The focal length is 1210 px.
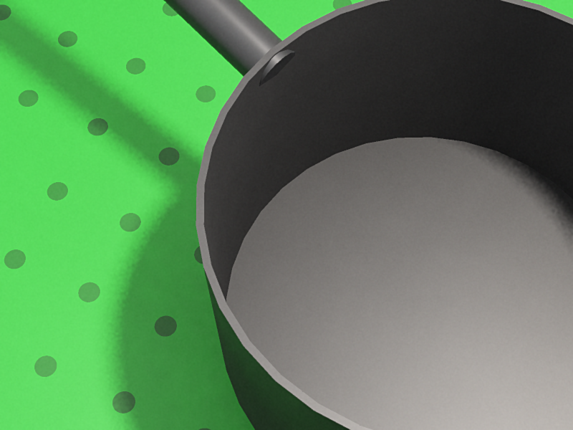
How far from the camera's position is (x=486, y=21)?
1.697ft

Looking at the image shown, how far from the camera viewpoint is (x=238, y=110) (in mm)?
489

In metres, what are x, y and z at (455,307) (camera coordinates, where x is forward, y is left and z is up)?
(0.560, -0.079, -0.043)

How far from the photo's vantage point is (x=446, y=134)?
59.8 cm

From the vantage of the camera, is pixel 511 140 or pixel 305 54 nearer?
pixel 305 54

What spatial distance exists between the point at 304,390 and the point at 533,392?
10.3cm

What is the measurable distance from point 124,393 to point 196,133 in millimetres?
139

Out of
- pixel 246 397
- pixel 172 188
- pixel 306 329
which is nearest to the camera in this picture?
pixel 246 397

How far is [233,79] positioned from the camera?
24.53 inches

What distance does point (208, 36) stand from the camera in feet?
1.644

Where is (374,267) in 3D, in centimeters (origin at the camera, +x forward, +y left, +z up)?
(57.0, -4.2, -2.5)

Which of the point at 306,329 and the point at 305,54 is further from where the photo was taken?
the point at 306,329

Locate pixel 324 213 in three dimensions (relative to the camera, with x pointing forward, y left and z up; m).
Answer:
(0.583, -0.018, 0.001)

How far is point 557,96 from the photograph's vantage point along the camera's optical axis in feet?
1.769

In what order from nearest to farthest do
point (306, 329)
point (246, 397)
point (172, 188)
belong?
point (246, 397), point (306, 329), point (172, 188)

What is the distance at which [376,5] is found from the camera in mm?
505

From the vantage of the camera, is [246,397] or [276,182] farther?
[276,182]

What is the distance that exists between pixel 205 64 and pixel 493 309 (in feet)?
0.643

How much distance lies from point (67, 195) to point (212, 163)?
0.462 feet

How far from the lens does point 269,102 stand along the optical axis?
1.693ft

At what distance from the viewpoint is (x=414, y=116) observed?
585 mm

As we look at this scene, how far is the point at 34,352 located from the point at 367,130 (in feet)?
0.626

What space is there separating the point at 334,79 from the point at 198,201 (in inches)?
4.38
